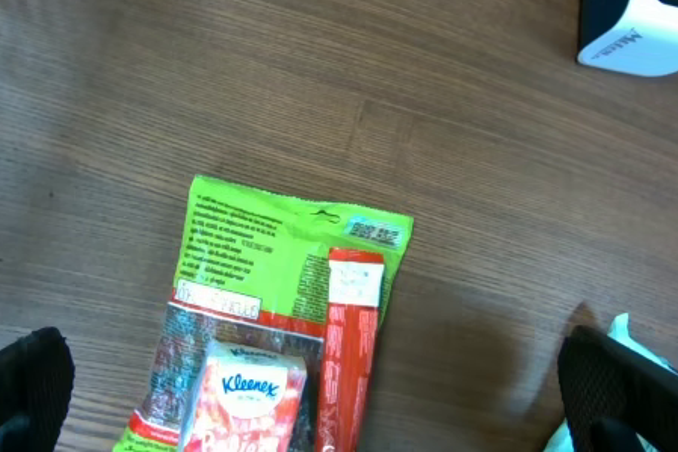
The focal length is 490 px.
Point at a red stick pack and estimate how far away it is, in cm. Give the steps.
Position in the image: (349, 331)
Opposite edges: (325, 349), (373, 353)
Apparent size = √((373 − 325)² + (353 − 349)²) = 48 px
Physical size ≈ 2.8 cm
Depth = focal length × physical size / apparent size = 490 × 2.8 / 48 = 28.6 cm
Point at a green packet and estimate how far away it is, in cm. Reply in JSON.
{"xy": [261, 235], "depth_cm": 28.7}
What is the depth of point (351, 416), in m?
0.273
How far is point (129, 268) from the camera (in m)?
0.289
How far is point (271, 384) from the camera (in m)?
0.246
